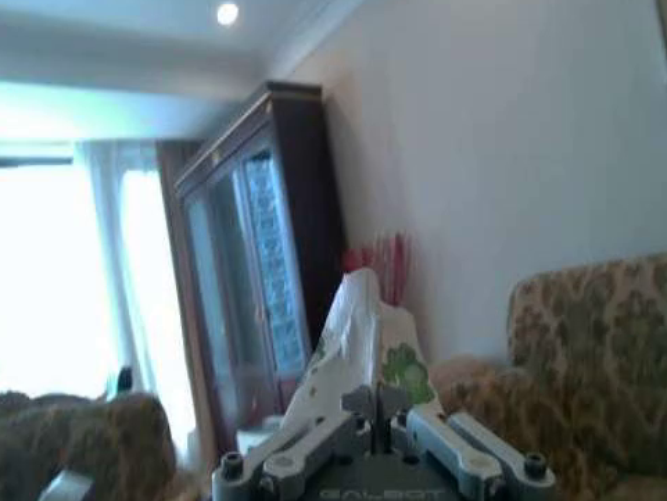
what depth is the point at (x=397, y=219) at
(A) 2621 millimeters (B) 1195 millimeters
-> A
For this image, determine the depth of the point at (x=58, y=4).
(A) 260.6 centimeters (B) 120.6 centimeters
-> A
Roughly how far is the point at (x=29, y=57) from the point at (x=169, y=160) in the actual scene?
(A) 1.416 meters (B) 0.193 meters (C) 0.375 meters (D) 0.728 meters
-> A
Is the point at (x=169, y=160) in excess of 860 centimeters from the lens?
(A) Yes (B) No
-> B
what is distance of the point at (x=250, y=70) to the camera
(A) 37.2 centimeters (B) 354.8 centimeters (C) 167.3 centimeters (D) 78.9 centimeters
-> B
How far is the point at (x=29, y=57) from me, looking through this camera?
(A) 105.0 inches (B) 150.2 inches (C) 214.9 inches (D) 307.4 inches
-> A
